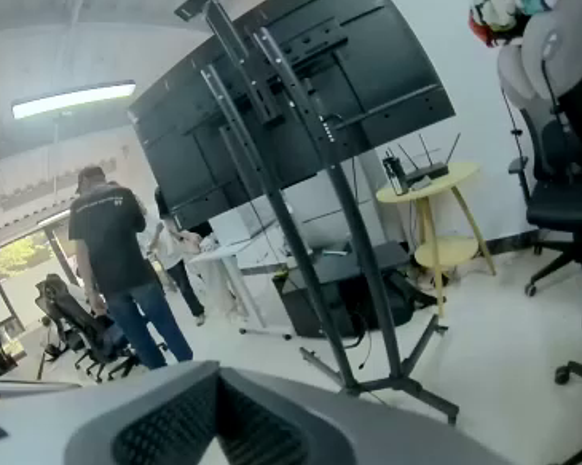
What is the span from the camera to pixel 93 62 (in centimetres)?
159.2

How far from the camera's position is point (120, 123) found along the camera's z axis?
9.001 ft

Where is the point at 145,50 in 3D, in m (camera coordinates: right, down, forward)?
(-1.429, -2.039, 1.934)

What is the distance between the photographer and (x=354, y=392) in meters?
0.973

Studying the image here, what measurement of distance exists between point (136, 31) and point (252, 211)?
85.54 inches

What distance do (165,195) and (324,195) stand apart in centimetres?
102.5

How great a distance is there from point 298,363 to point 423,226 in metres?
1.200

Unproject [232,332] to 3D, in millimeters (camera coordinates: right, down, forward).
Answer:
(-490, 891, 2004)

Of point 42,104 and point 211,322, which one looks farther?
point 211,322

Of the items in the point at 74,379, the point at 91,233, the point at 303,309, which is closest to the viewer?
the point at 91,233

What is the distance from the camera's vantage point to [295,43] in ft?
2.274

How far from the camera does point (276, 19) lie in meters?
0.751

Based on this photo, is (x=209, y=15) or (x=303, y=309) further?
(x=303, y=309)

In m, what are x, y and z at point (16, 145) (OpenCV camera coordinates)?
(-3.043, -1.081, 1.539)

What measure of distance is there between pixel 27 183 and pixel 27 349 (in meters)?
2.967

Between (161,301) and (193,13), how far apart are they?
1586 millimetres

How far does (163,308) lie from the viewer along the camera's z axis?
1365 millimetres

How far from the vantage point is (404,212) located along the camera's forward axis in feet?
5.891

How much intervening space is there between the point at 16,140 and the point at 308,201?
3.302 meters

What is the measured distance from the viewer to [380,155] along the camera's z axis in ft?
5.695

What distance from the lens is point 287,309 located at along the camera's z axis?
5.235 ft

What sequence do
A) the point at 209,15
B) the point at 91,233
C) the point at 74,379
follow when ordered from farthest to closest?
the point at 74,379 > the point at 91,233 > the point at 209,15
